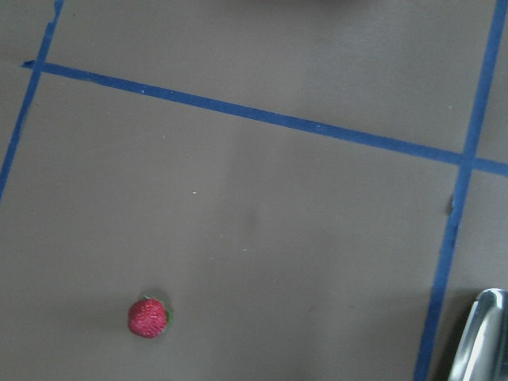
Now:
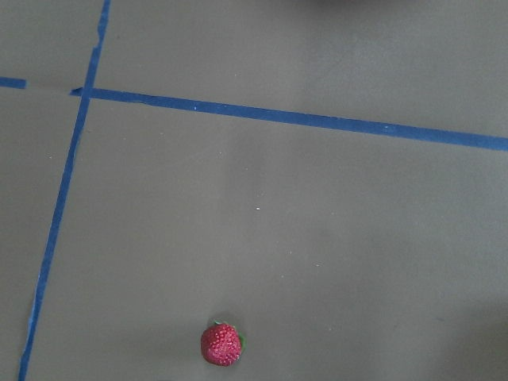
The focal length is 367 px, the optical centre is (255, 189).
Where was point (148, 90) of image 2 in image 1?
[99, 69]
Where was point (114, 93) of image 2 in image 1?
[65, 69]
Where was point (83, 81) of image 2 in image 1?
[36, 54]
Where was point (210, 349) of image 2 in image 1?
[134, 321]
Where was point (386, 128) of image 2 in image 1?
[318, 126]
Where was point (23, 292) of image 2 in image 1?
out of view
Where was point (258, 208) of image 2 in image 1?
[194, 192]
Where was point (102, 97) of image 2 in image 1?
[53, 72]
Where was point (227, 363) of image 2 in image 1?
[151, 335]
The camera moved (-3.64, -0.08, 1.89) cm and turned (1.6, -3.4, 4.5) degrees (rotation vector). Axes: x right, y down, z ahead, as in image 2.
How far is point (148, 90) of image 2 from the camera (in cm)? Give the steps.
Same point in image 1: (99, 69)
Lens distortion: small
With the camera's turn undone = (99, 69) rotated by (-1.6, 3.4, -4.5) degrees = (117, 94)
Shift in x = 117 − 148 = -31 px
Pixels from centre = 117 − 255 = -138 px
Depth = (focal length × move right − pixels from centre × move ahead) ÷ shift = (367 × (-3.64) − (-138) × 1.89) ÷ (-31) = (-1335.88 − (-260.82)) ÷ (-31) = -1075.06 ÷ (-31) = 34.7 cm
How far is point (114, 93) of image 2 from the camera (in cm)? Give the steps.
Same point in image 1: (65, 69)
Lens distortion: small
With the camera's turn undone = (65, 69) rotated by (-1.6, 3.4, -4.5) degrees = (85, 97)
Shift in x = 85 − 114 = -29 px
Pixels from centre = 85 − 255 = -170 px
Depth = (focal length × move right − pixels from centre × move ahead) ÷ shift = (367 × (-3.64) − (-170) × 1.89) ÷ (-29) = (-1335.88 − (-321.3)) ÷ (-29) = -1014.58 ÷ (-29) = 35.0 cm
